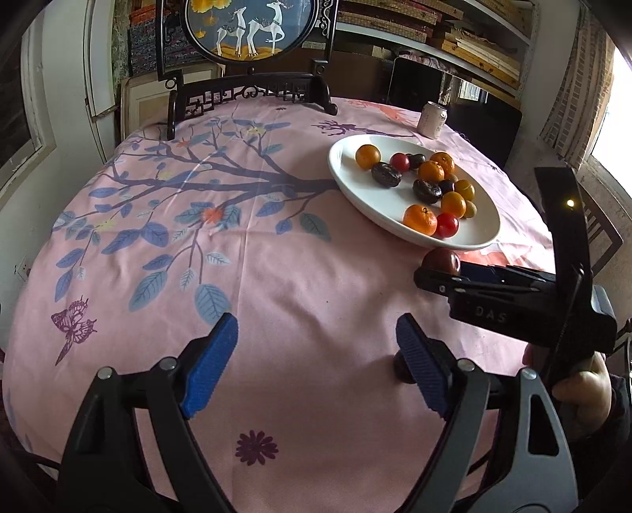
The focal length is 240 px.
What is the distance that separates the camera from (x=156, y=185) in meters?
0.28

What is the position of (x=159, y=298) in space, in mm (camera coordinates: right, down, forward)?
(-133, 41, 172)

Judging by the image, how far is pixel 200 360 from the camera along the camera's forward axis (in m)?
0.07

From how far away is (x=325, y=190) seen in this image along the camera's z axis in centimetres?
29.5

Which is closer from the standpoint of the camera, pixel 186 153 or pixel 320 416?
pixel 320 416

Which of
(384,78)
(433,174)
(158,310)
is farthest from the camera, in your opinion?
(384,78)

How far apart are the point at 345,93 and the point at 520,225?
1.09 m

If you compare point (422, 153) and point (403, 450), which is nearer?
point (403, 450)

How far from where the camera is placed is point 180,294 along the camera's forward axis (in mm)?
179

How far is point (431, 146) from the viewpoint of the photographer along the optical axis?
46.9cm

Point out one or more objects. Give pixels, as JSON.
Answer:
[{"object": "small dark fruit", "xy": [401, 367]}]

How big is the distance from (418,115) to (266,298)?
2.664 ft

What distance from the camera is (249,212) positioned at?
253 mm

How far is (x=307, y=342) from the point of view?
0.558 ft

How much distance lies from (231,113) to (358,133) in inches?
11.03

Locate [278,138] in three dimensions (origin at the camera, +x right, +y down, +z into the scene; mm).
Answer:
(-64, -192, 380)

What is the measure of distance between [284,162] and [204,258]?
0.622 ft

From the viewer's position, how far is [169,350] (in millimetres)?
146
